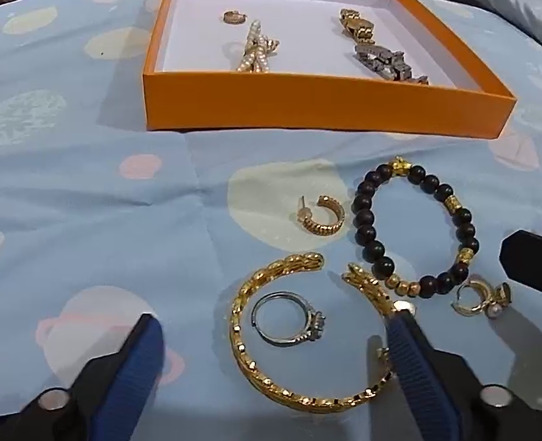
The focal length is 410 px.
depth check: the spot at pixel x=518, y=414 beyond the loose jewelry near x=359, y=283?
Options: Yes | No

No

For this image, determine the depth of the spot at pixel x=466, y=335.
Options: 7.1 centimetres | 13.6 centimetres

13.6 centimetres

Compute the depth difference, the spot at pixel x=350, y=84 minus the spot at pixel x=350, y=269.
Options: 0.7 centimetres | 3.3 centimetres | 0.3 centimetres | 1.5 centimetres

3.3 centimetres

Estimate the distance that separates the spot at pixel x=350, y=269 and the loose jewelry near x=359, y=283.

0.6 centimetres

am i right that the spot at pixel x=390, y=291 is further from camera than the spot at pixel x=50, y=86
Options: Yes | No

No

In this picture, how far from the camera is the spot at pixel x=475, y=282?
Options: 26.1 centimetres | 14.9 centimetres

14.9 centimetres

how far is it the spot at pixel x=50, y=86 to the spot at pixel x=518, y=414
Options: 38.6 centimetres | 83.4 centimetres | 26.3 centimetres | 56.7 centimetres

26.3 centimetres

